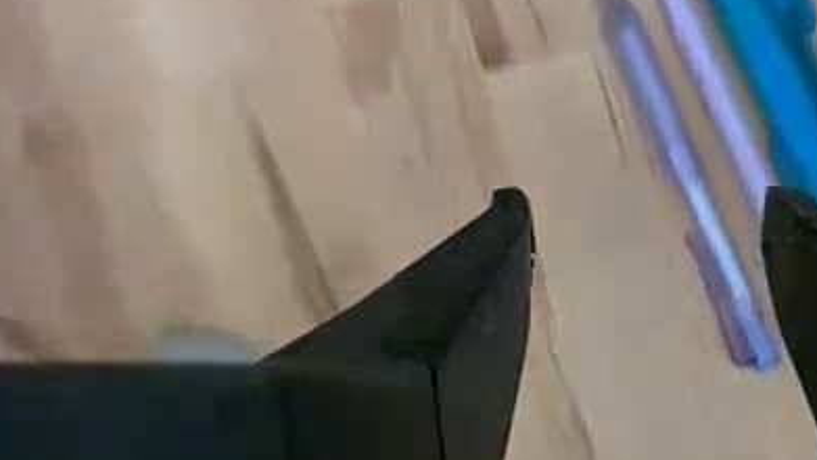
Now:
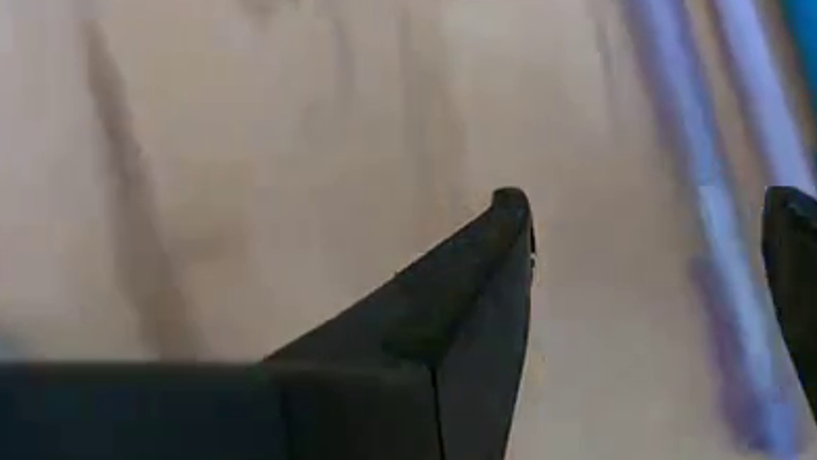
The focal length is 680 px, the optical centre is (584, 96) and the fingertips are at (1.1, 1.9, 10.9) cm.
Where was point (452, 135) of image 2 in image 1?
[503, 168]
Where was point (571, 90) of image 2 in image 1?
[584, 126]
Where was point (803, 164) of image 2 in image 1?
[758, 158]
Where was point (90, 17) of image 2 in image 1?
[254, 119]
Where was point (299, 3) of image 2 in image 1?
[389, 89]
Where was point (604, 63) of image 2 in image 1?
[607, 105]
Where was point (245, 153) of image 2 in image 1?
[365, 196]
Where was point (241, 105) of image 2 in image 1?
[358, 164]
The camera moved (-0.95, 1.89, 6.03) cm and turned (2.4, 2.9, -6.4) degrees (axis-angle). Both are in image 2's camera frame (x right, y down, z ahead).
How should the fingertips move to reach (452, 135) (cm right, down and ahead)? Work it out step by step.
Match in image 1: (503, 168)
Lens distortion: small
With the camera's turn undone = (503, 168) rotated by (-2.4, -2.9, 6.4) degrees = (458, 186)
Disparity in y = 186 − 135 = 51 px
Pixels from centre = 186 − 96 = 90 px
Depth = (focal length × move down − pixels from centre × move ahead) / disparity = (680 × 1.89 − 90 × 6.03) / 51 = (1285.2 − 542.7) / 51 = 742.5 / 51 = 14.6 cm
Right of the camera = (x − centre x) × depth / focal length = (452 − 584) × 14.6 / 680 = -2.8 cm
Down from the camera = (y − centre y) × depth / focal length = (135 − 96) × 14.6 / 680 = 0.8 cm
From the fingertips = (right, down, depth) − fingertips = (-2.8, 0.8, 14.6) − (1.1, 1.9, 10.9) = (-3.9, -1.1, 3.7) cm
Is that point where the fingertips would close? no
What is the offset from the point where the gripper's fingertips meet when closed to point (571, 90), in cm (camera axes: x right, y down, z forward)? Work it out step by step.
Match in image 1: (584, 126)
Lens distortion: small
With the camera's turn undone = (584, 126) rotated by (-2.4, -2.9, 6.4) degrees = (545, 153)
Disparity in y = 153 − 90 = 63 px
Pixels from centre = 153 − 96 = 57 px
Depth = (focal length × move down − pixels from centre × move ahead) / disparity = (680 × 1.89 − 57 × 6.03) / 63 = (1285.2 − 343.71) / 63 = 941.49 / 63 = 14.9 cm
Right of the camera = (x − centre x) × depth / focal length = (571 − 584) × 14.9 / 680 = -0.3 cm
Down from the camera = (y − centre y) × depth / focal length = (90 − 96) × 14.9 / 680 = -0.1 cm
From the fingertips = (right, down, depth) − fingertips = (-0.3, -0.1, 14.9) − (1.1, 1.9, 10.9) = (-1.4, -2.0, 4.0) cm
Is that point where the fingertips would close? no
